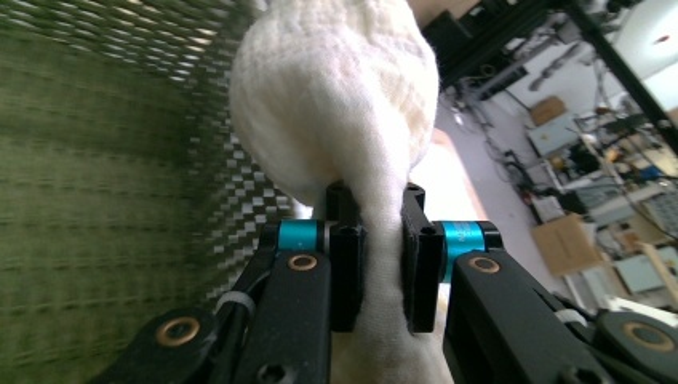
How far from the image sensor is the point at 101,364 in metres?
0.185

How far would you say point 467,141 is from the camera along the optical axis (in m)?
2.972

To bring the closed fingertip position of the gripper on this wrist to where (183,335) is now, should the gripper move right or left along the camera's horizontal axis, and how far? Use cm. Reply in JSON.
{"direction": "left", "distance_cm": 3.4}

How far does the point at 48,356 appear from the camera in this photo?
0.174 metres

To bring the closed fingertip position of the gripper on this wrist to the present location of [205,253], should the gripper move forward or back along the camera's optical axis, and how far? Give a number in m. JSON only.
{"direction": "forward", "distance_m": 0.125}

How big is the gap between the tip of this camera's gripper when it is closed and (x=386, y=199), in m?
0.026

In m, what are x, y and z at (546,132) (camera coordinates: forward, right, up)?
(4.117, 2.470, 0.718)

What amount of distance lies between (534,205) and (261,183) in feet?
11.993

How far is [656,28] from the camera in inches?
129.16

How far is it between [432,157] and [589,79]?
4.489m

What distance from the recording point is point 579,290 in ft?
10.254

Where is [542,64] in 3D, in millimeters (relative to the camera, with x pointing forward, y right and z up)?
(3537, 2092, 1308)

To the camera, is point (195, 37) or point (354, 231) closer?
point (354, 231)

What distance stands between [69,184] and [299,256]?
214 mm

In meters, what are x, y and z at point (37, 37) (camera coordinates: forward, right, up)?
(0.239, -0.209, 0.107)

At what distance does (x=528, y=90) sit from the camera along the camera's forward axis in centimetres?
392.9

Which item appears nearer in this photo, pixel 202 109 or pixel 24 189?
pixel 24 189

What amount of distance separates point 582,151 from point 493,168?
4.544 ft

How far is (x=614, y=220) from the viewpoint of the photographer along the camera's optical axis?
3.238 metres

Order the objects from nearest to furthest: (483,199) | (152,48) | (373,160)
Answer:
1. (373,160)
2. (152,48)
3. (483,199)

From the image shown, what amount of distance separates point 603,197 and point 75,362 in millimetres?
4010

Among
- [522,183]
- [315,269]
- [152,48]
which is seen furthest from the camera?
[522,183]

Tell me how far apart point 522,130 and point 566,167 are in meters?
0.828

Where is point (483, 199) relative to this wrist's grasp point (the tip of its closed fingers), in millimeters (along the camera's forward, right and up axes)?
(2508, 1085, -46)

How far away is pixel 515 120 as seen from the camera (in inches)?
173.79

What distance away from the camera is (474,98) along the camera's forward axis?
3.632 m
